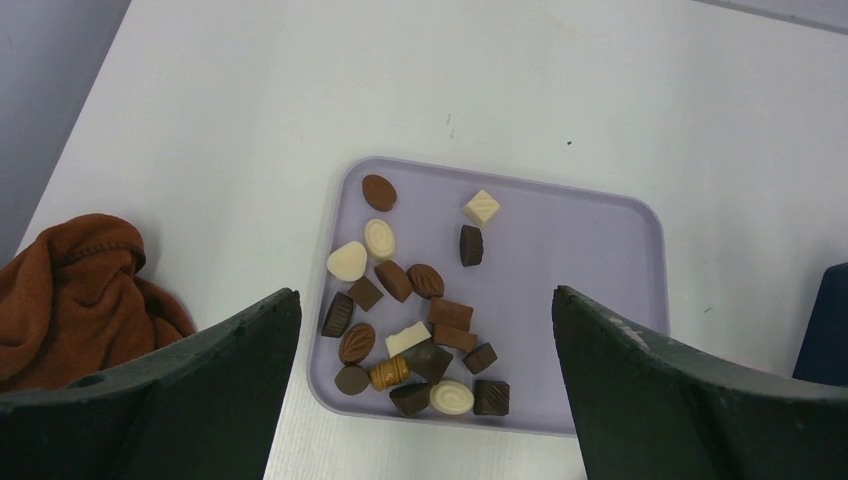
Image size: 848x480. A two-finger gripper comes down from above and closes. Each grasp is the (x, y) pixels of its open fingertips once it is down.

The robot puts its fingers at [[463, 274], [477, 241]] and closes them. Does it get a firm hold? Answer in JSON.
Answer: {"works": false, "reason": "finger_hits_object"}

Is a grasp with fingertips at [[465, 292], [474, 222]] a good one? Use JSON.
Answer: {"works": false, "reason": "blocked"}

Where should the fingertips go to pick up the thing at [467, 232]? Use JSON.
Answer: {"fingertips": [[447, 248], [491, 249]]}

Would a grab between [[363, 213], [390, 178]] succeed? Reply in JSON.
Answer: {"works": true}

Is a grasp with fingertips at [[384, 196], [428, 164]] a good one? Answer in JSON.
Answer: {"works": false, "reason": "finger_hits_object"}

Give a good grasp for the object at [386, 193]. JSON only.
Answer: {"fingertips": [[359, 212], [396, 181]]}

